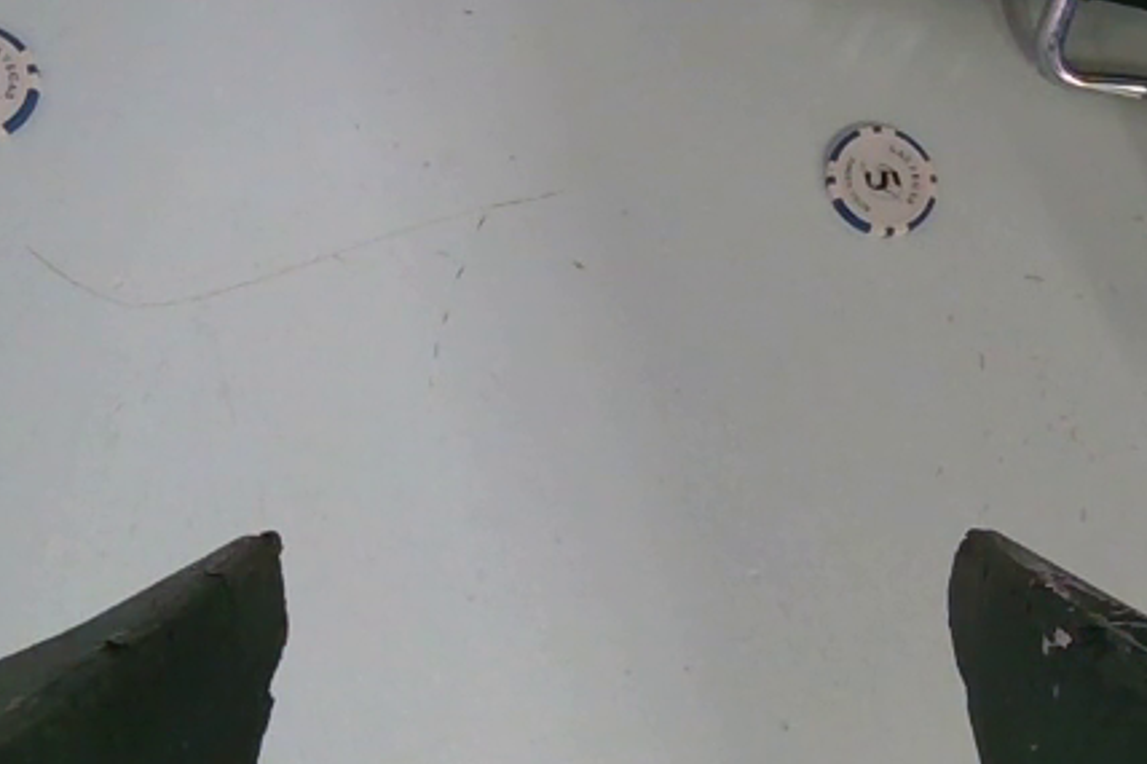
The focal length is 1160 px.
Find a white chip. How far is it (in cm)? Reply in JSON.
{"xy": [880, 180], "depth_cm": 40.3}
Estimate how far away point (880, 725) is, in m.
0.367
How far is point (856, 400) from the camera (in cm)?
38.6
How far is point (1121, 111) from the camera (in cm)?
42.5
